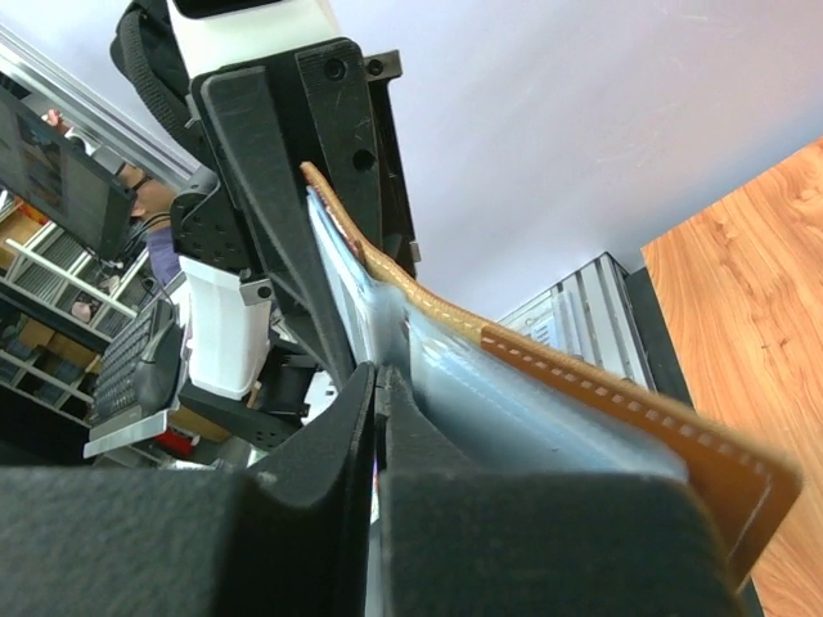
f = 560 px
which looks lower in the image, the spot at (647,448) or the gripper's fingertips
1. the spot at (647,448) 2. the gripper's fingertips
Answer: 1
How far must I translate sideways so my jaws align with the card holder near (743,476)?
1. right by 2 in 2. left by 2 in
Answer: 1
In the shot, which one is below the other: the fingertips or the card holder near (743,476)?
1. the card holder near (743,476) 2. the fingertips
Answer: 1
